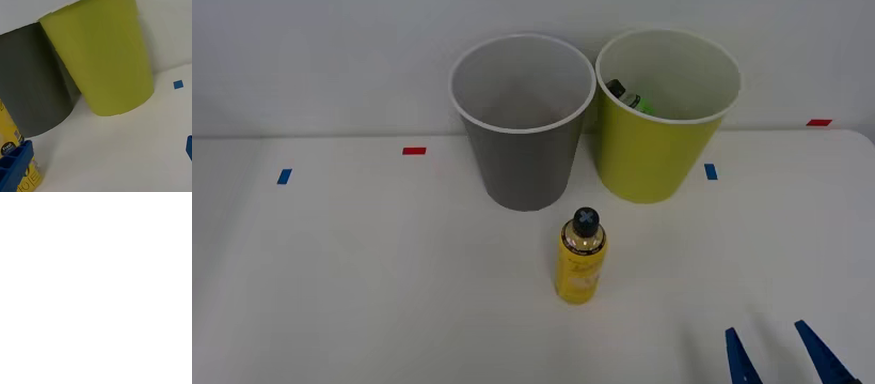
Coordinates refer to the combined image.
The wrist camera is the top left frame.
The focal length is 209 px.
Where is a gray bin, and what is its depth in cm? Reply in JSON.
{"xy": [28, 78], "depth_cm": 42.8}
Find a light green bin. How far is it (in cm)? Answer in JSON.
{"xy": [103, 59], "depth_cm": 37.8}
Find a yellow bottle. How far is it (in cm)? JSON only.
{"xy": [1, 136], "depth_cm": 27.6}
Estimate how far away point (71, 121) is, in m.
0.48
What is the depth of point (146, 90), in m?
0.43
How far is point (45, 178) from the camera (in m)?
0.33
